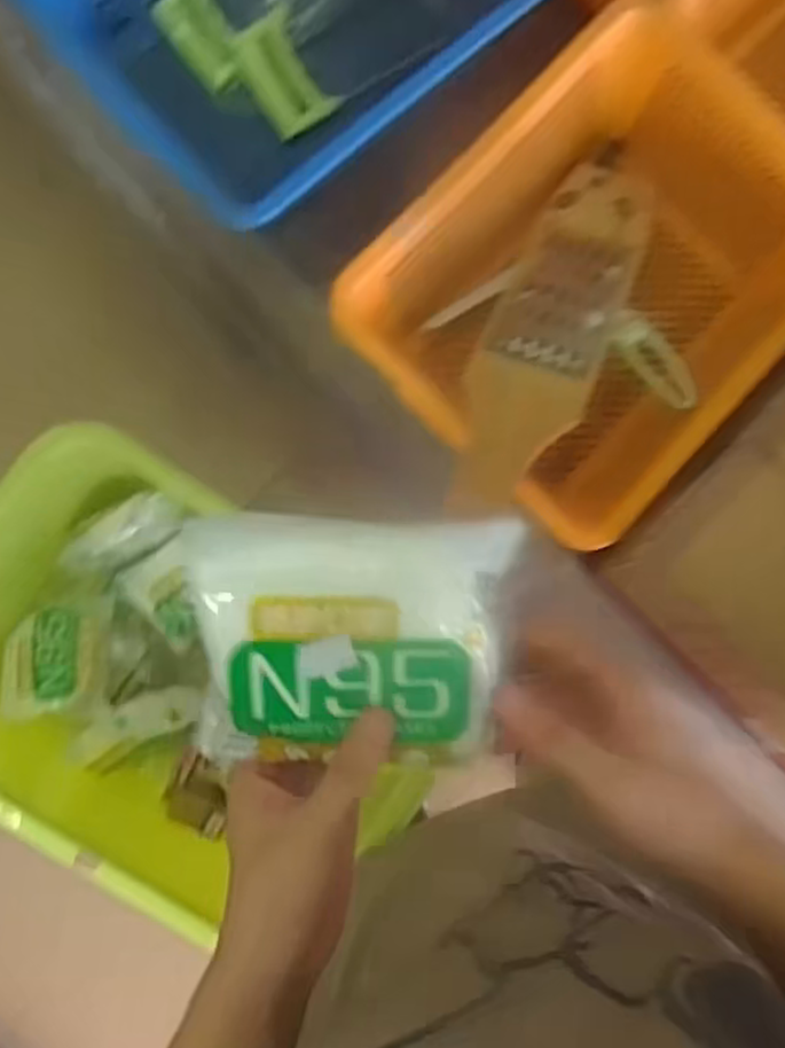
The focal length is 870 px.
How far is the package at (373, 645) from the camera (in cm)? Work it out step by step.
Opposite edges: (180, 555), (524, 553)
Real size ≈ 15.7 cm
Apparent size = √((524 - 180)² + (555 - 553)²) = 344 px
Depth = focal length × real size / apparent size = 870 × 15.7 / 344 = 39.7 cm
